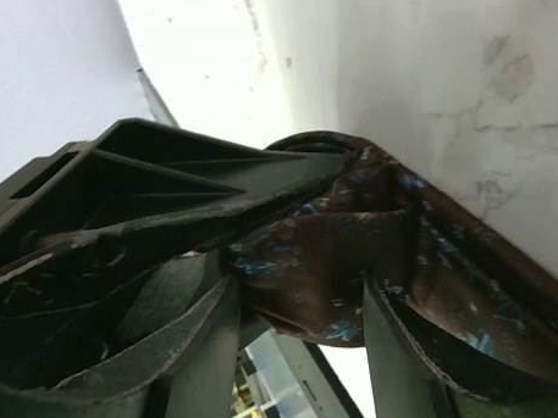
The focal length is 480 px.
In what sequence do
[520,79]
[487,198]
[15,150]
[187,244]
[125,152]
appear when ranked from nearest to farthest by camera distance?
1. [520,79]
2. [487,198]
3. [187,244]
4. [125,152]
5. [15,150]

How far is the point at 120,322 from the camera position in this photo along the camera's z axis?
169mm

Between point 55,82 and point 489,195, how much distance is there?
0.780 meters

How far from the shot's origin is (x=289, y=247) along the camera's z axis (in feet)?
0.460

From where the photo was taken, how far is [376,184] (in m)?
0.148

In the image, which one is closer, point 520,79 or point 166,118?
point 520,79

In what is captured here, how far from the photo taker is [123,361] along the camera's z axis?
0.085m

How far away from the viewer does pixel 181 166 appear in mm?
170

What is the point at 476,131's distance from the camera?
109 millimetres

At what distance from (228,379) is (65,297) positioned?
0.045m

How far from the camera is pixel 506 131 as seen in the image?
100mm

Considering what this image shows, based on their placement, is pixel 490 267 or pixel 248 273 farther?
pixel 248 273

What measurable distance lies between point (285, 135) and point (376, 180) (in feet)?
0.331

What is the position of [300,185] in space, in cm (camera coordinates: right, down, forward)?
(0.7, -0.7, 14.7)

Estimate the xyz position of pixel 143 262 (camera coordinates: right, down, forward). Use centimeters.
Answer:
(-3.6, 1.4, 12.9)

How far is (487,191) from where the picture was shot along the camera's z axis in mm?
113

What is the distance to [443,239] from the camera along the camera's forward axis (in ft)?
0.435

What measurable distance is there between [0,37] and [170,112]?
28.1cm

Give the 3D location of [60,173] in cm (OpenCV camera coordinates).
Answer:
(-6.2, -1.0, 13.9)

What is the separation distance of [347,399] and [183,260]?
0.724ft

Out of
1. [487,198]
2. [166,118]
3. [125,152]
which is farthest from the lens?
[166,118]

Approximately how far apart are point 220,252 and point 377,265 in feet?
0.161
